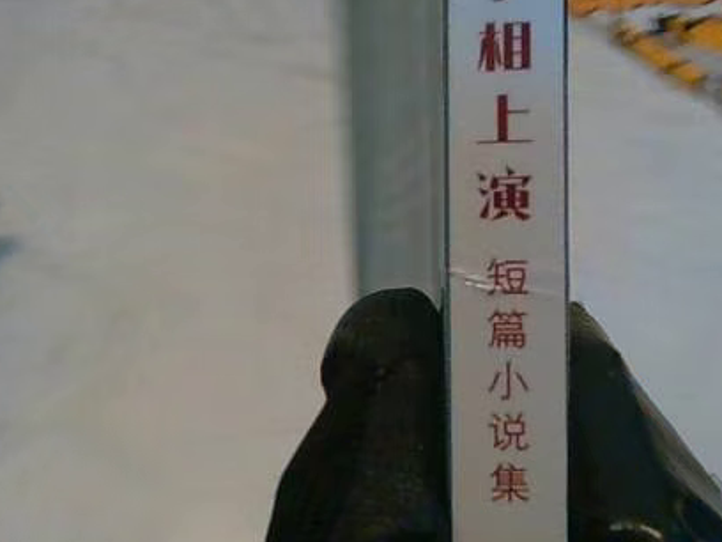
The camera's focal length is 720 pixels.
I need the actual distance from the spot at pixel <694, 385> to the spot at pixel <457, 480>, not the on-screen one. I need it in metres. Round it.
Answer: About 0.34 m
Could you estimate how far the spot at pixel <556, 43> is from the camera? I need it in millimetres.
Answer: About 64 mm
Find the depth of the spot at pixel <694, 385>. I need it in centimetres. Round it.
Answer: About 36 cm
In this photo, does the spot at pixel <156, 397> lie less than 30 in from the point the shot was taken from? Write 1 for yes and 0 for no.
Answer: 1
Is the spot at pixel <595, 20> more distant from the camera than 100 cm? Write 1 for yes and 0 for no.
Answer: 0
